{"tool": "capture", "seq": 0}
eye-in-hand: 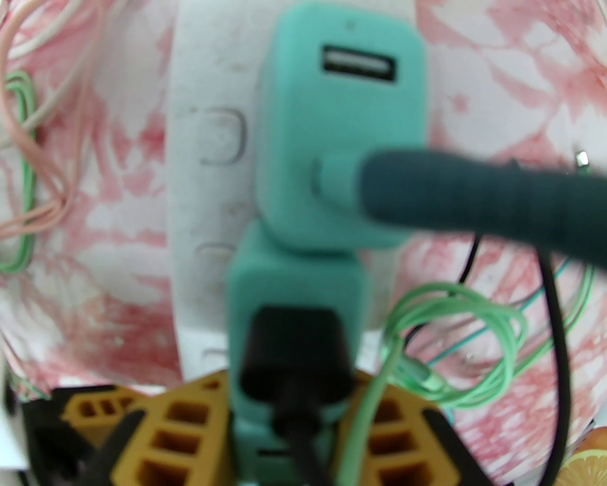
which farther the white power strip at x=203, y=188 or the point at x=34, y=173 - The point at x=34, y=173.
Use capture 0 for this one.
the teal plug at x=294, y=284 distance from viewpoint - 6 centimetres.
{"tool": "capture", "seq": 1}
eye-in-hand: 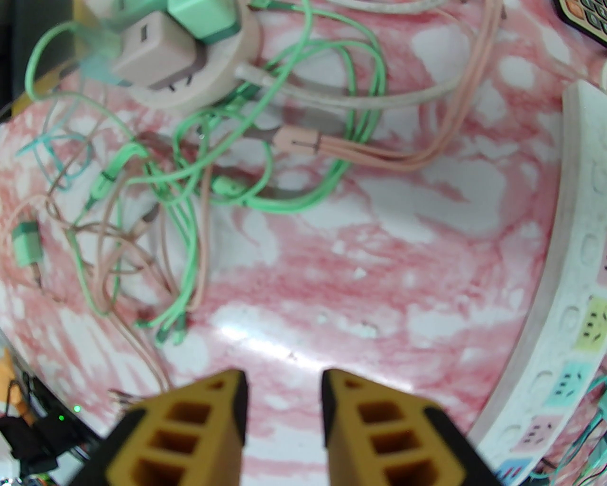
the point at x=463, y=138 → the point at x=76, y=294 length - 35 centimetres.
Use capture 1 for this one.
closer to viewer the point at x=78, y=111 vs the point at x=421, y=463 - The point at x=421, y=463.
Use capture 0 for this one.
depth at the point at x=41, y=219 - 13 centimetres.
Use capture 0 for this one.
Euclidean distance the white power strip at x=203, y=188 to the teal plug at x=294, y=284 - 5 centimetres.
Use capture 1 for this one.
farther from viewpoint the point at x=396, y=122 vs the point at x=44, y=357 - The point at x=44, y=357.
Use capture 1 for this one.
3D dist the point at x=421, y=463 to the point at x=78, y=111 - 35 centimetres.
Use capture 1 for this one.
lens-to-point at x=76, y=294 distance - 26 centimetres.
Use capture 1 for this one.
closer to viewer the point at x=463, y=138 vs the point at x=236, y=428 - The point at x=236, y=428.
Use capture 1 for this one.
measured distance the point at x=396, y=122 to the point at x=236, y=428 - 17 centimetres.
